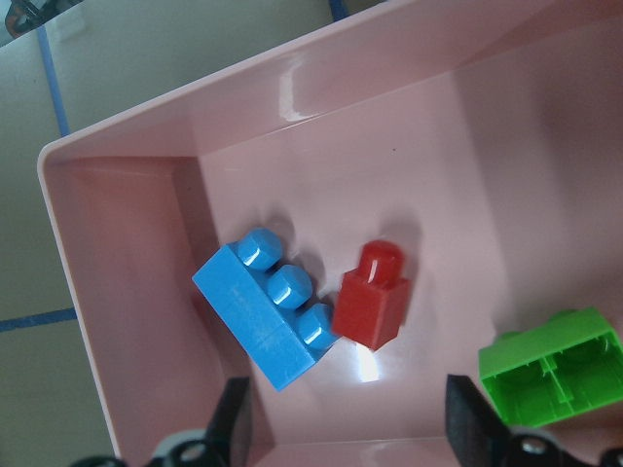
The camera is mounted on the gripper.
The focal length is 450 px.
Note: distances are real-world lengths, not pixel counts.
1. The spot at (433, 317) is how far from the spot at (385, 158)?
approximately 4.1 in
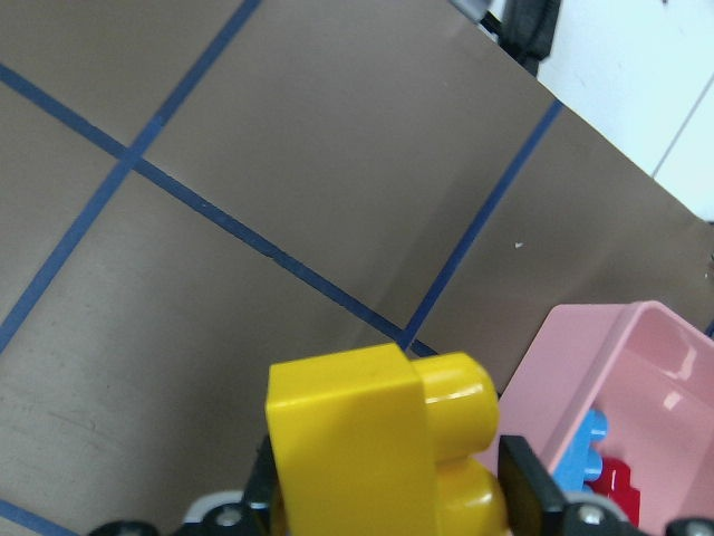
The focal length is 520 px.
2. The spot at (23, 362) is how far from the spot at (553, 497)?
approximately 13.8 in
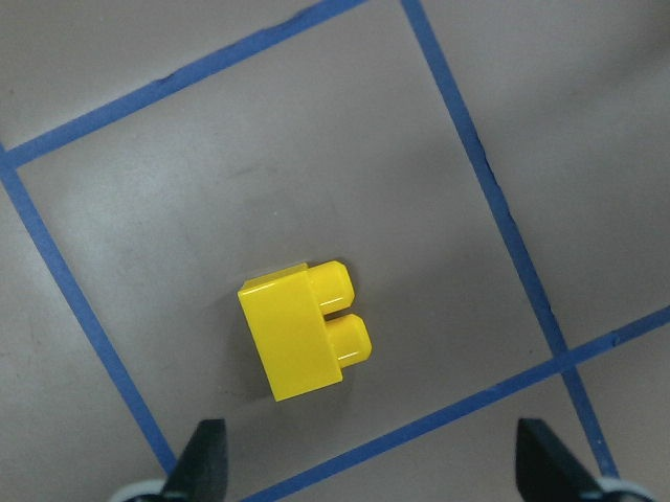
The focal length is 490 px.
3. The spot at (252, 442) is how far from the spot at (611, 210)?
approximately 9.9 in
